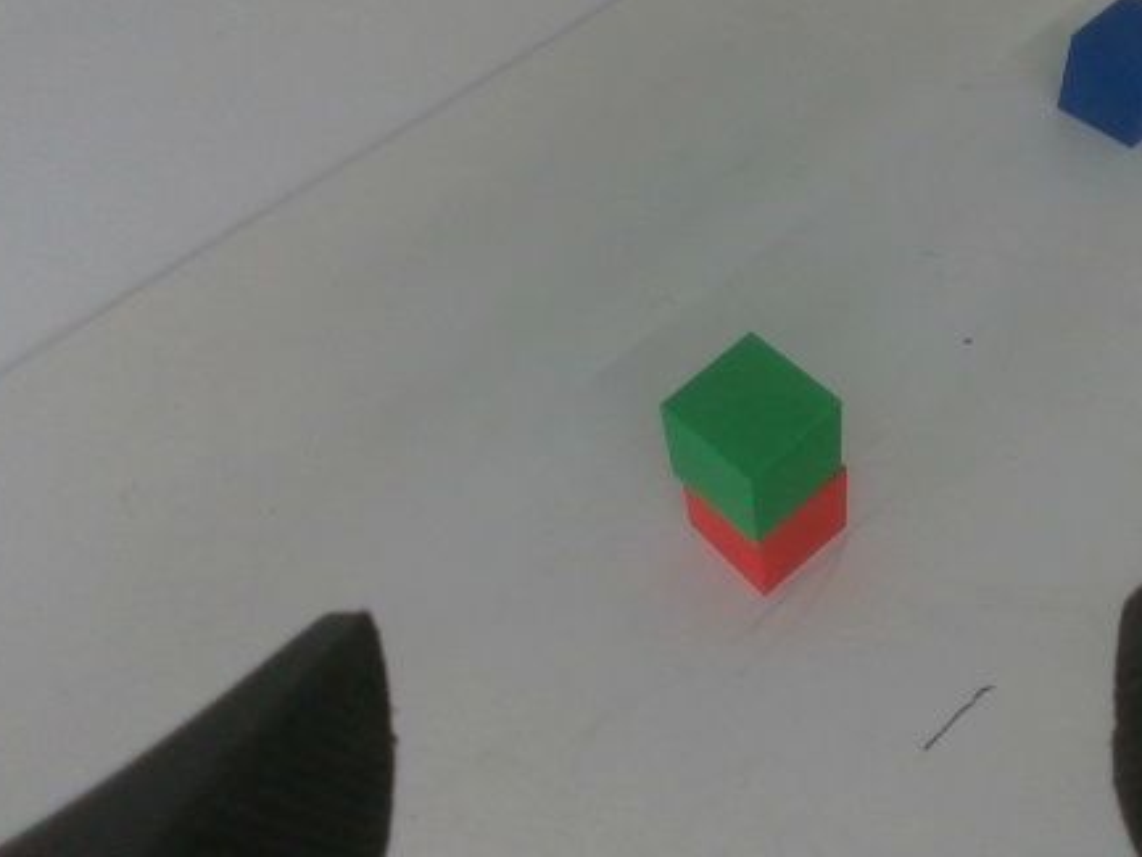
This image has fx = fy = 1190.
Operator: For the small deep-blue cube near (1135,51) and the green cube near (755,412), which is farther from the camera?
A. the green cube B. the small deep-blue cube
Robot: B
